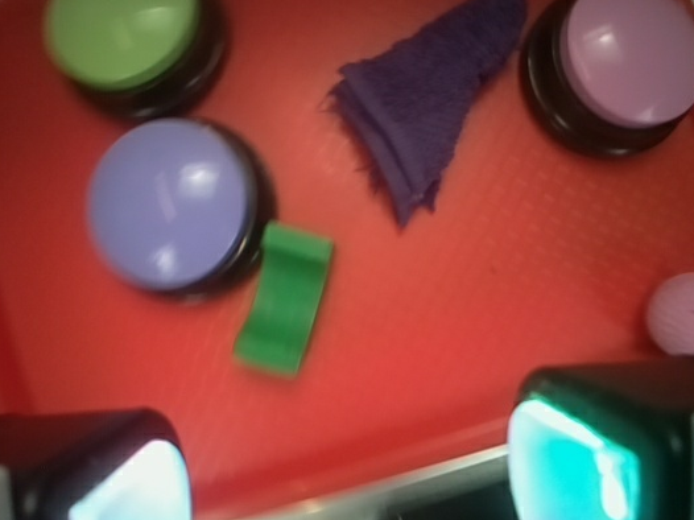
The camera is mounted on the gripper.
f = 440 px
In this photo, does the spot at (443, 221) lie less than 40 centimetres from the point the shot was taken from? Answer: yes
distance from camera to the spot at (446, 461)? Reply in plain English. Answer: 20.1 centimetres.
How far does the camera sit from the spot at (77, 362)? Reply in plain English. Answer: The spot at (77, 362) sits about 21.6 centimetres away.
